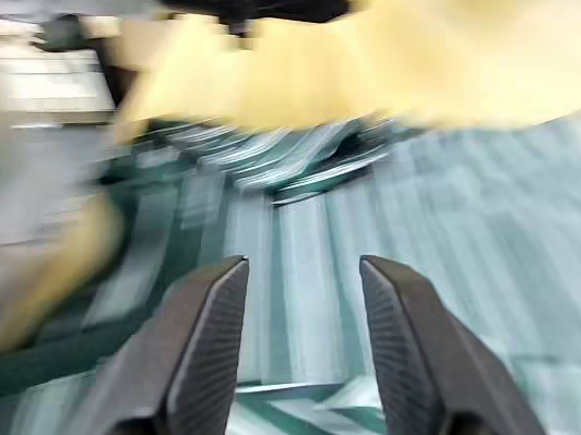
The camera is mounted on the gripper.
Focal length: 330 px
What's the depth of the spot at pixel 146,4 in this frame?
roughly 25.4 centimeters
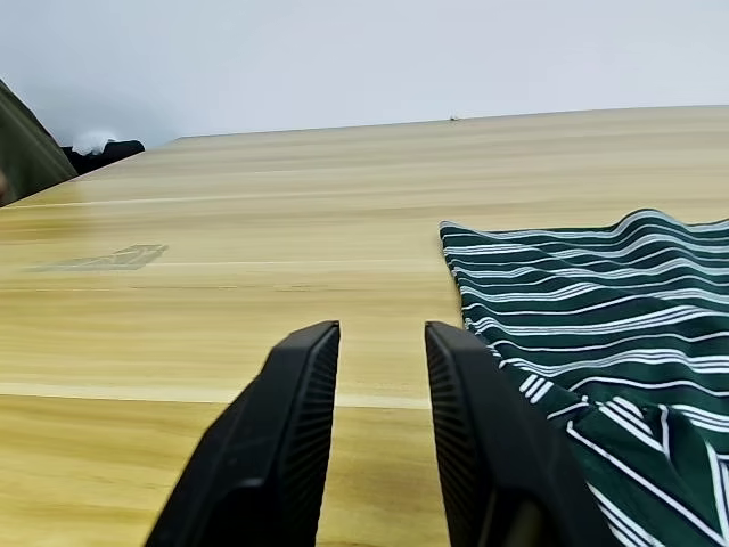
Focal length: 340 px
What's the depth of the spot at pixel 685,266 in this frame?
roughly 23.1 centimeters
